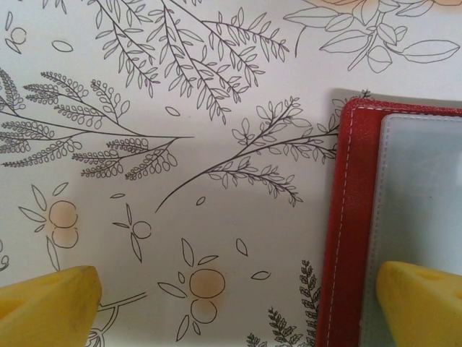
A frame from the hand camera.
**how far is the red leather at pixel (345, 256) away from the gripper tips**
3.7 centimeters

